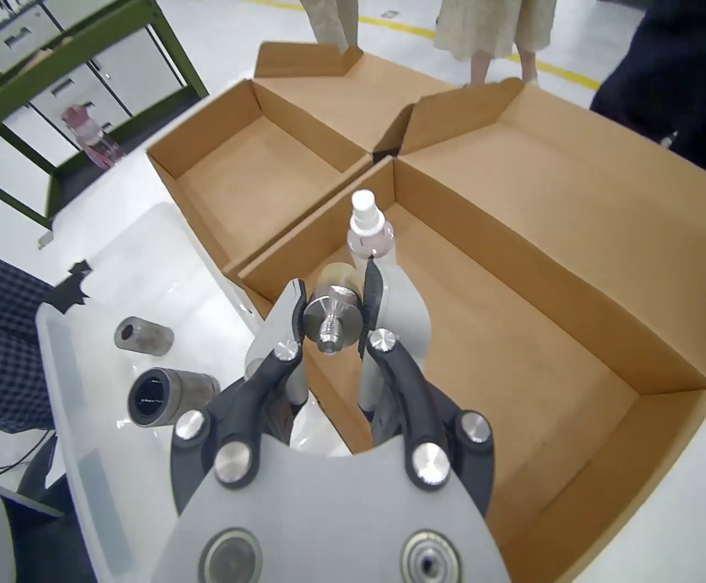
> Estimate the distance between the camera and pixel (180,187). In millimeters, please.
445
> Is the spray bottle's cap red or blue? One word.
White
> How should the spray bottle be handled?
Keep upright, grip gently
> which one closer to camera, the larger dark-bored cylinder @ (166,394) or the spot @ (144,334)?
larger dark-bored cylinder
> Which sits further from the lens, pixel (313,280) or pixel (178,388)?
pixel (313,280)
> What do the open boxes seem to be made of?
Brown cardboard
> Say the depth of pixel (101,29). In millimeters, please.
537
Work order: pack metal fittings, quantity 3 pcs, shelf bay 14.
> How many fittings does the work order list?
The work order lists 3 pcs of metal fittings.
